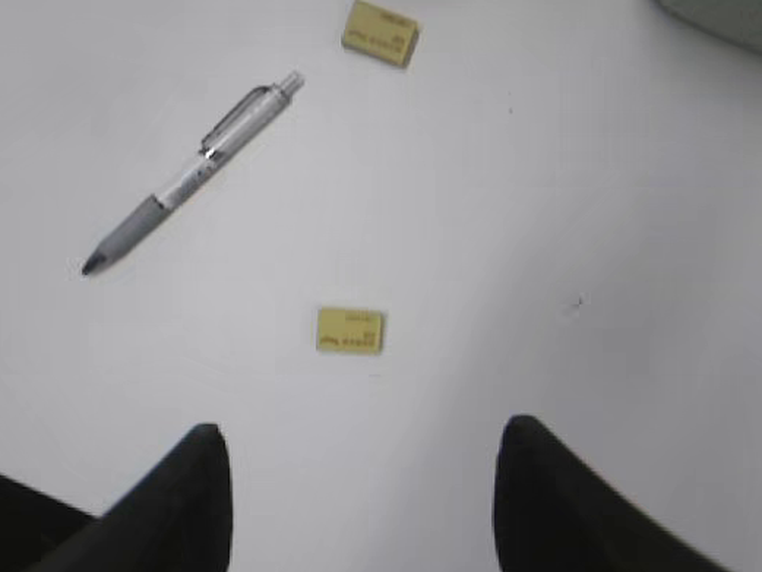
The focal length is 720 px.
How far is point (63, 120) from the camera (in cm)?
35.7
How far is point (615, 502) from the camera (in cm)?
9.1
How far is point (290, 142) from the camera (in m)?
0.356
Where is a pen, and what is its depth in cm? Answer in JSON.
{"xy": [262, 103], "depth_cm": 34.6}
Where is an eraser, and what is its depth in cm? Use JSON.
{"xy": [376, 32], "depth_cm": 34.2}
